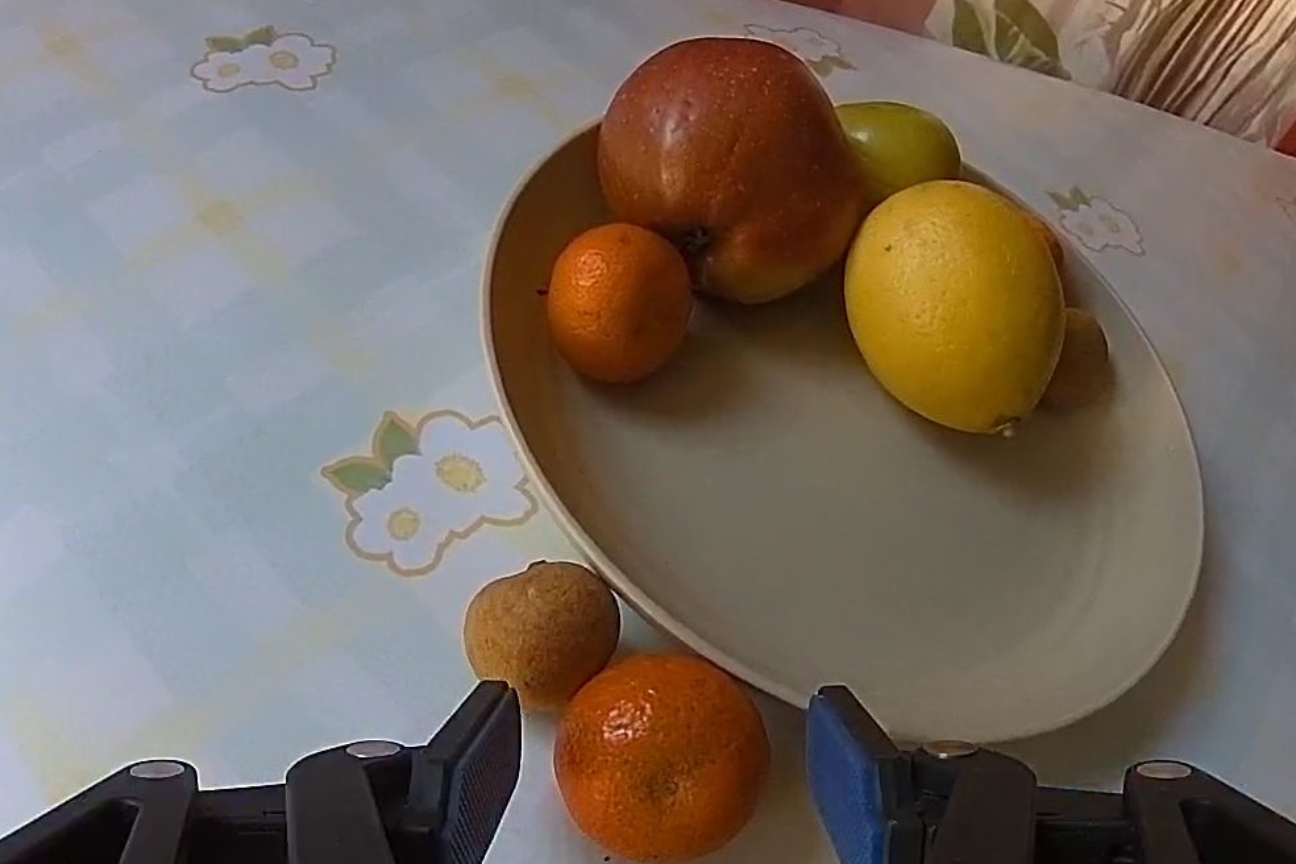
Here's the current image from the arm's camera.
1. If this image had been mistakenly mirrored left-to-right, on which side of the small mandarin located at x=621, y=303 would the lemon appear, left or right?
Left.
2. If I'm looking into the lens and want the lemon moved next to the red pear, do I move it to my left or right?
Right.
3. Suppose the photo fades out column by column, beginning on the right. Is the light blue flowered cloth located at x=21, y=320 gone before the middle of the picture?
No.
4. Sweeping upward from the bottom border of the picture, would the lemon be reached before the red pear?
Yes.
